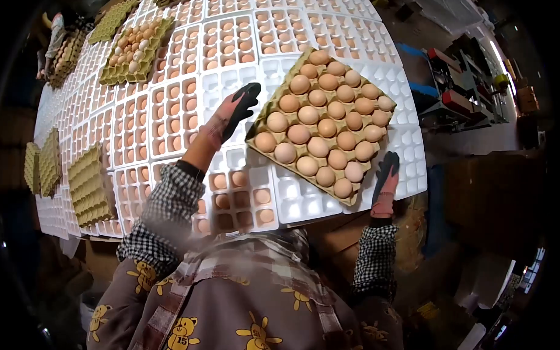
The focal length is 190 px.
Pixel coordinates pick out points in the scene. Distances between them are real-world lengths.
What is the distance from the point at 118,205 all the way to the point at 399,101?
3.407ft

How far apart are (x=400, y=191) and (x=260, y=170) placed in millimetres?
459

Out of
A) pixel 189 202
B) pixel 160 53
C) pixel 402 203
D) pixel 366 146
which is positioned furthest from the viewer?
pixel 402 203

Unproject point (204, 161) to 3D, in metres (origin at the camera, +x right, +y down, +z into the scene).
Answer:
(-0.137, -0.024, 0.320)

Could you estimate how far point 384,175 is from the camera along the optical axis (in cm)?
35.8

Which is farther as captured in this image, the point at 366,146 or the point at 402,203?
the point at 402,203

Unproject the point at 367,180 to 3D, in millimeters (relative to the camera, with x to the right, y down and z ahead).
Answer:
(262, 17, 519)

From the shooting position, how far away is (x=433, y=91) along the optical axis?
2.197ft

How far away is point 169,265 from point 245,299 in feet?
0.48

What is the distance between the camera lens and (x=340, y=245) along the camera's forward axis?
103.6cm

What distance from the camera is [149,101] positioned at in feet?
1.48

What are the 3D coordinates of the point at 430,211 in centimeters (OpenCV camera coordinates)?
(136.8, 33.9, 126.8)

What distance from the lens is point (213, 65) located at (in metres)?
0.48

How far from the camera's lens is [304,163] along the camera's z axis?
0.38 m

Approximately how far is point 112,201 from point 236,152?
0.47 meters

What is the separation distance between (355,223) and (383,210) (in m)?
0.75

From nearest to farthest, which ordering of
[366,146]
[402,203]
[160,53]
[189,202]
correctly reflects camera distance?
[189,202] < [366,146] < [160,53] < [402,203]

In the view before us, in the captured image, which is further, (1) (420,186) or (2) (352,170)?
(1) (420,186)

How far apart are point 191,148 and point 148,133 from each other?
0.953 feet

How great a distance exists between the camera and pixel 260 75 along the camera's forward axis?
488 mm

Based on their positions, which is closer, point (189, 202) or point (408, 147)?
point (189, 202)

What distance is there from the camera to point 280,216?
1.667ft

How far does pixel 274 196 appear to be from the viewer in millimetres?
498
